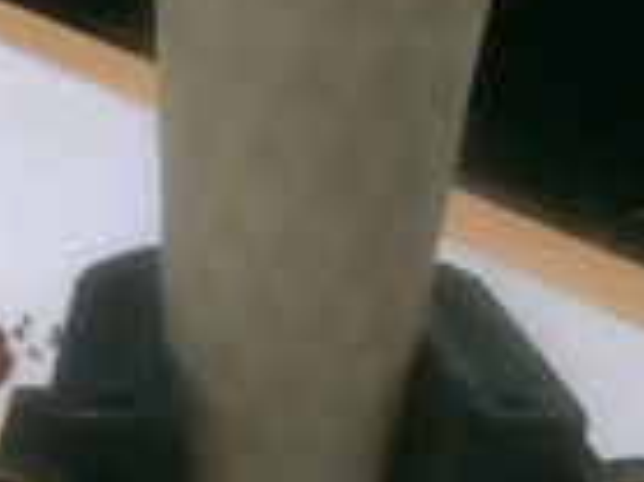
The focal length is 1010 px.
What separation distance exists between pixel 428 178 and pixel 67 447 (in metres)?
0.034

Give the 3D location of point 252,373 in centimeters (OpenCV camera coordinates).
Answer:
(-0.6, 1.1, 8.1)

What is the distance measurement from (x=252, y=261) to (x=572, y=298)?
43.2 centimetres

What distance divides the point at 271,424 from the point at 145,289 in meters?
0.020

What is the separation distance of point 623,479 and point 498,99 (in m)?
1.978

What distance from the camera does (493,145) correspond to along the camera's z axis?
2035mm

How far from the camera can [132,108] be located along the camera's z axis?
0.592 meters

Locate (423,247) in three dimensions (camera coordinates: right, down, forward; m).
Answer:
(0.008, 0.001, 0.080)

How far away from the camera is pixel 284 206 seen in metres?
0.073

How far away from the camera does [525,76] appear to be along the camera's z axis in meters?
1.946

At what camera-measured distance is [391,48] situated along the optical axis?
6.8 centimetres

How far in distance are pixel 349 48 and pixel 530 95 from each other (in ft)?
6.326

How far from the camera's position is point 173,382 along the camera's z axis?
3.37 inches

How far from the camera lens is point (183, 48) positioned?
2.78 inches

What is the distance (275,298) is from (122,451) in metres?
0.016

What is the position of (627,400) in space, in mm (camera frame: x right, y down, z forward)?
(123, 66, 426)

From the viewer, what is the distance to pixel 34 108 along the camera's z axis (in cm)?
56.8

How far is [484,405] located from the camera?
0.256 feet
